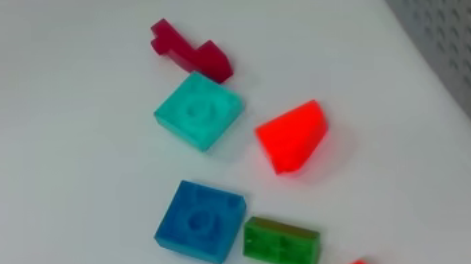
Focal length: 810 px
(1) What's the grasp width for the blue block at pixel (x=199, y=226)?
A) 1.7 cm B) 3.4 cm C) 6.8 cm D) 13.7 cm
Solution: B
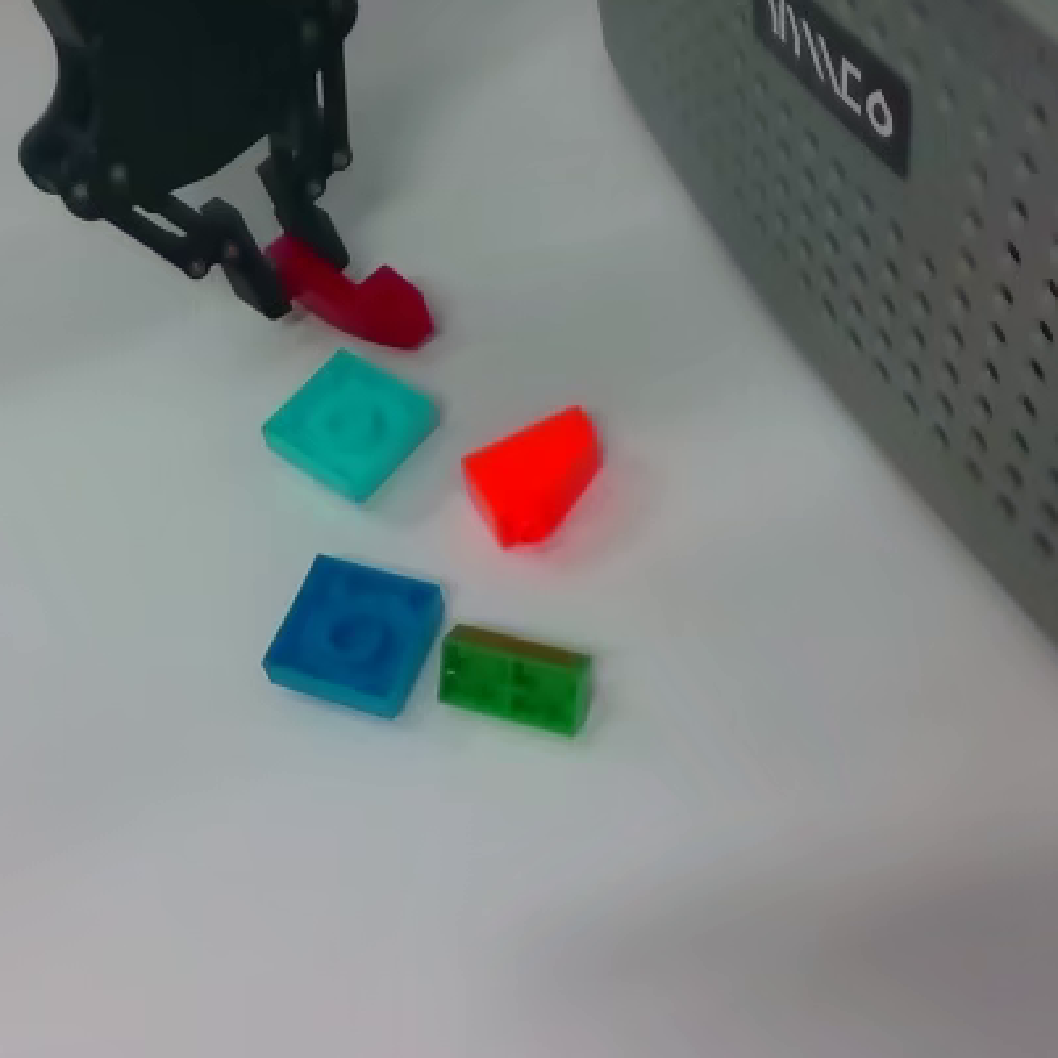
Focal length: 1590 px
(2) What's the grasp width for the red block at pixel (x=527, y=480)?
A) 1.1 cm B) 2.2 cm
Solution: B
